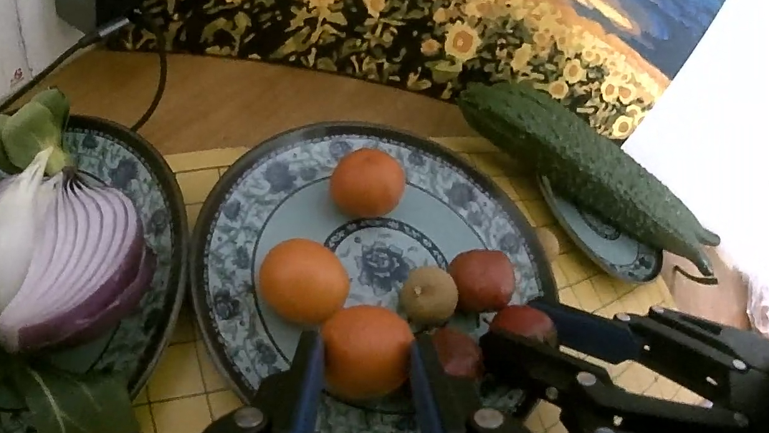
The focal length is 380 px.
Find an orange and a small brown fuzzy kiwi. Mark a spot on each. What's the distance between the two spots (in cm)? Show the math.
Orange: pixel (304, 281), depth ≈ 13.5 cm
Small brown fuzzy kiwi: pixel (429, 295), depth ≈ 15.5 cm
Difference in the image plane ≈ 4.9 cm
Depth difference = 15.5 − 13.5 = 2.0 cm
Total distance = √(difference in the image plane² + depth difference²) = √(4.9² + 2.0²) = 5.3 cm
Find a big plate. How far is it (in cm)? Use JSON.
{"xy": [273, 196], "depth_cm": 17.9}
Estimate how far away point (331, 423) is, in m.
0.13
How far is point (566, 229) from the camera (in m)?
0.23
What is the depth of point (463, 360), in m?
0.13
